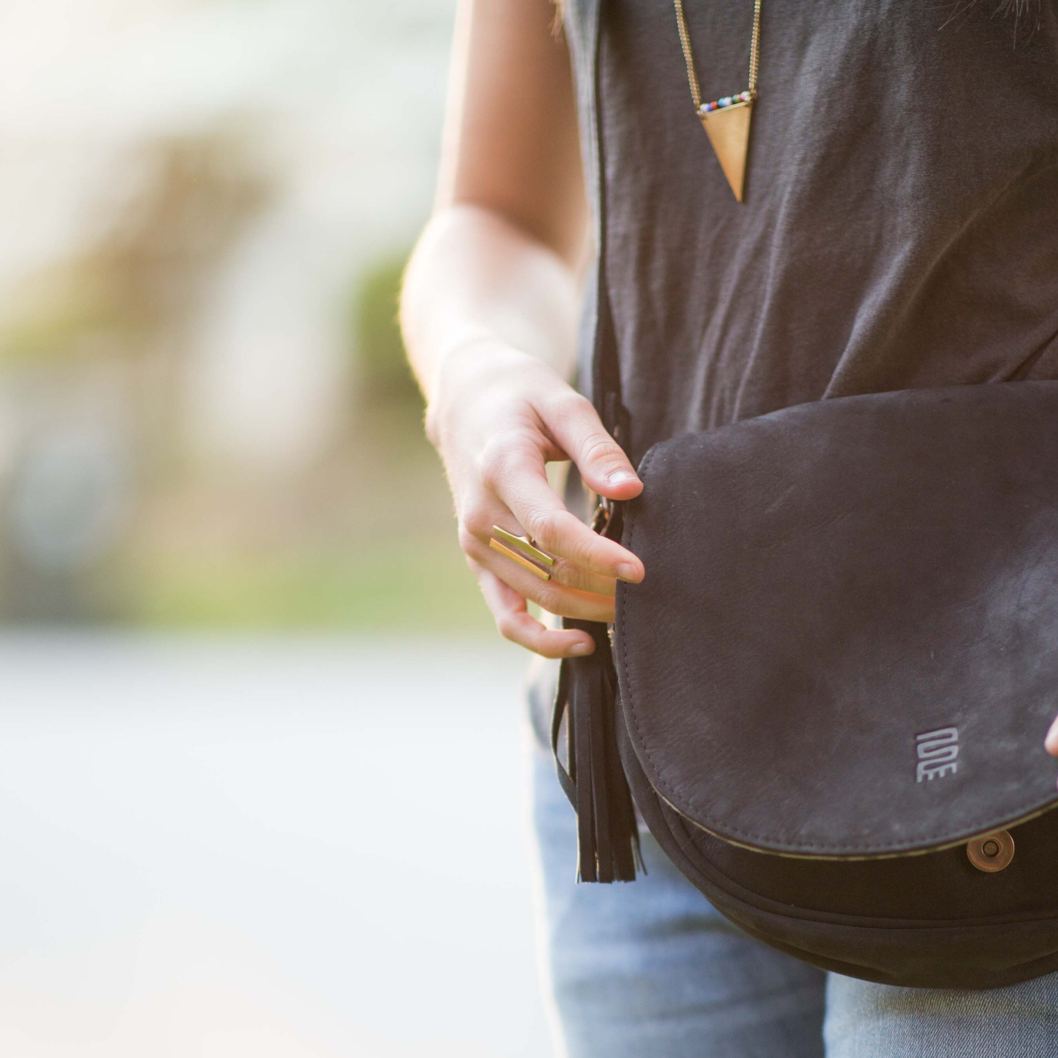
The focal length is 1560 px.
Question: More than 1.6 centimeters wide: is that true of the leather tassel?
Answer: yes

Question: How long is the gold bar ring (centimetres)?
Answer: 3.1 centimeters

Question: how long is the thing, the triangle pendant
[centimetres]
Answer: 4.3 centimeters

Question: Distance, the leather tassel located at (596, 764) to the triangle pendant located at (730, 140) (centimetres)?
Answer: 28.4 centimeters

